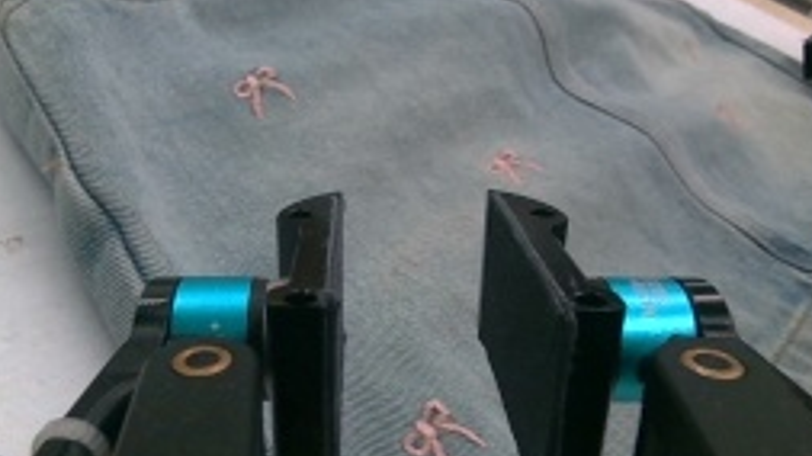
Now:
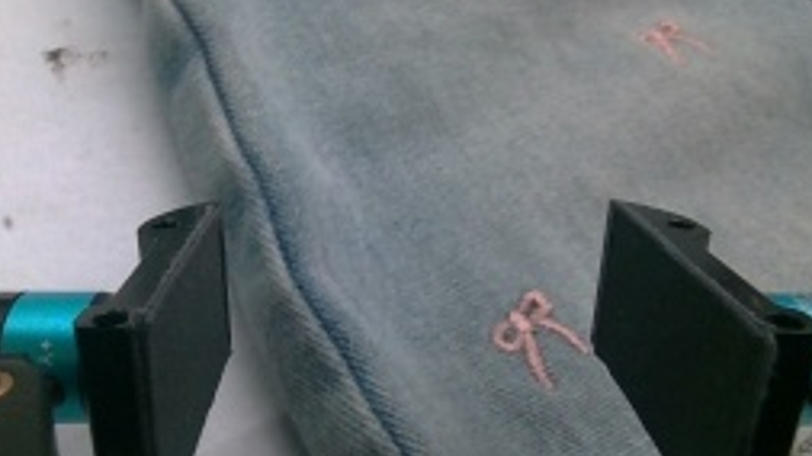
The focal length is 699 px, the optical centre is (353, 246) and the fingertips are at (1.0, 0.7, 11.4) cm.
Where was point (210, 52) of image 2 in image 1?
[125, 232]
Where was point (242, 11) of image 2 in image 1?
[148, 190]
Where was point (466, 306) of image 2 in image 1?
[378, 423]
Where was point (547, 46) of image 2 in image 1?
[412, 184]
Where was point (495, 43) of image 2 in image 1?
[369, 187]
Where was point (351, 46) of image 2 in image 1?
[245, 206]
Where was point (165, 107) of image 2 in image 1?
[85, 282]
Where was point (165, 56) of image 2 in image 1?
[83, 238]
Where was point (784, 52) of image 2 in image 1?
[602, 165]
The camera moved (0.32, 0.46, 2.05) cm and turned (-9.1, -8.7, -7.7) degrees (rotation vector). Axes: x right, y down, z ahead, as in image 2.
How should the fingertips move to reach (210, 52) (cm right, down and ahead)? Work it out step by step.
Same point in image 1: (125, 232)
Lens distortion: small
Without the rotation = (125, 232) rotated by (9.1, 8.7, 7.7) degrees = (246, 99)
Disparity in y = 99 − 52 = 47 px
Pixels from centre = 99 − 246 = -147 px
Depth = (focal length × move down − pixels from centre × move ahead) / disparity = (699 × 0.46 − (-147) × 2.05) / 47 = (321.54 − (-301.35)) / 47 = 622.89 / 47 = 13.3 cm
Right of the camera = (x − centre x) × depth / focal length = (210 − 353) × 13.3 / 699 = -2.7 cm
Down from the camera = (y − centre y) × depth / focal length = (52 − 246) × 13.3 / 699 = -3.7 cm
Offset = (right, down, depth) − fingertips = (-2.7, -3.7, 13.3) − (1.0, 0.7, 11.4) = (-3.7, -4.4, 1.9) cm
Would the fingertips close on that exact spot? no
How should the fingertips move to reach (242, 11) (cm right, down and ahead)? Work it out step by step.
Same point in image 1: (148, 190)
Lens distortion: small
Without the rotation = (148, 190) rotated by (9.1, 8.7, 7.7) degrees = (272, 59)
Disparity in y = 59 − 11 = 48 px
Pixels from centre = 59 − 246 = -187 px
Depth = (focal length × move down − pixels from centre × move ahead) / disparity = (699 × 0.46 − (-187) × 2.05) / 48 = (321.54 − (-383.35)) / 48 = 704.89 / 48 = 14.7 cm
Right of the camera = (x − centre x) × depth / focal length = (242 − 353) × 14.7 / 699 = -2.3 cm
Down from the camera = (y − centre y) × depth / focal length = (11 − 246) × 14.7 / 699 = -4.9 cm
Offset = (right, down, depth) − fingertips = (-2.3, -4.9, 14.7) − (1.0, 0.7, 11.4) = (-3.3, -5.6, 3.3) cm
Would the fingertips close on that exact spot? no
